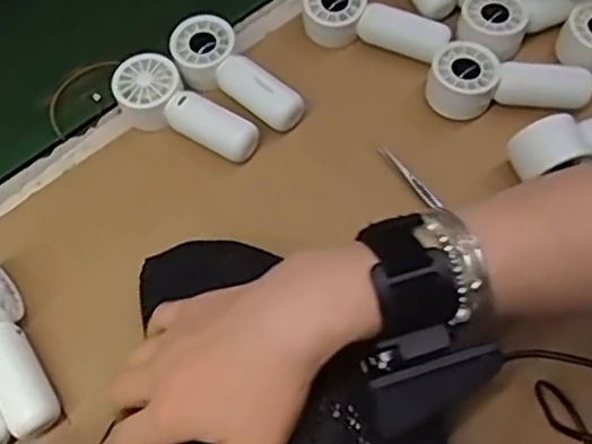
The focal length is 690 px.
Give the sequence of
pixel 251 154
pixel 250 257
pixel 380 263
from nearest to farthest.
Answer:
pixel 380 263, pixel 250 257, pixel 251 154

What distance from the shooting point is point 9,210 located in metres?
0.486

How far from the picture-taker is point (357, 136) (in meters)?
0.540

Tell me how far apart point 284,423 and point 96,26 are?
72.4 cm

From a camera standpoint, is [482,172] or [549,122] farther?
[482,172]

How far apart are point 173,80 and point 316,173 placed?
142 millimetres

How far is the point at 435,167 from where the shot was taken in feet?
1.722

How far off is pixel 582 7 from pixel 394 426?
342 mm

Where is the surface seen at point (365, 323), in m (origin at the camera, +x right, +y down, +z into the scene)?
(0.030, 0.043, 0.297)

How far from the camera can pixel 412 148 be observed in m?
0.528

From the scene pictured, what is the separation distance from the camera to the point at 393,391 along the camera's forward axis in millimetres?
314

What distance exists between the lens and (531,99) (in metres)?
0.481

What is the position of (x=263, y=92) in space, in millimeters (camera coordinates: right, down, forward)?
(-22, -91, 476)

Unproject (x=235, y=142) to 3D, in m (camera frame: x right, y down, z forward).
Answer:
(-0.041, -0.055, 0.470)

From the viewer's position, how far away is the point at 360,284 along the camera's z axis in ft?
0.981

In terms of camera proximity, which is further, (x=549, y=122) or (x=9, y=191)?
(x=9, y=191)

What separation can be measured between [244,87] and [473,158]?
177mm

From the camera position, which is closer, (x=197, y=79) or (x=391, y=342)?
(x=391, y=342)

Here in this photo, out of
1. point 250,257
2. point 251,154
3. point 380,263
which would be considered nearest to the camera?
point 380,263

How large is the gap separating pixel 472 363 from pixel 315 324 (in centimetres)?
8.2

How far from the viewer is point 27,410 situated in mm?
406

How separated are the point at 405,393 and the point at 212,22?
0.308 m

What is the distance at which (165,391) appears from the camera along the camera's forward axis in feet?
1.098
